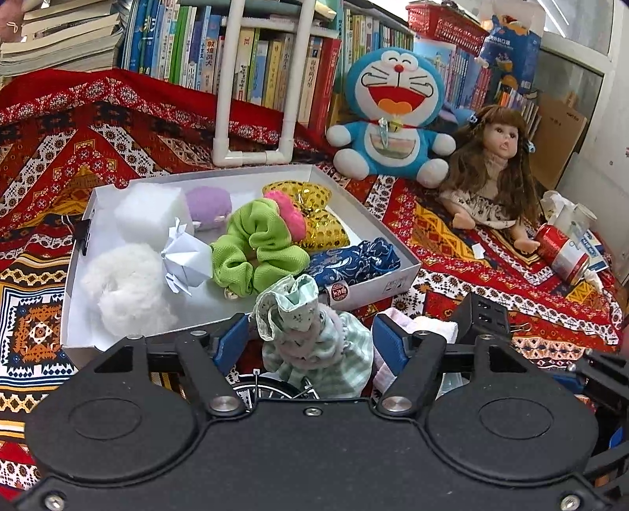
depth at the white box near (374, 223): 30.9 centimeters.
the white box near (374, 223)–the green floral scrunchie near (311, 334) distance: 18.4 centimeters.
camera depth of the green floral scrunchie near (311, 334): 15.4 centimeters.
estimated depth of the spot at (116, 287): 17.0 centimeters.
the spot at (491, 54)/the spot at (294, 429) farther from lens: The spot at (491, 54).
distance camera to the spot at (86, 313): 15.7 centimeters.
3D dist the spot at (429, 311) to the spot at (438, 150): 31.2 centimeters.
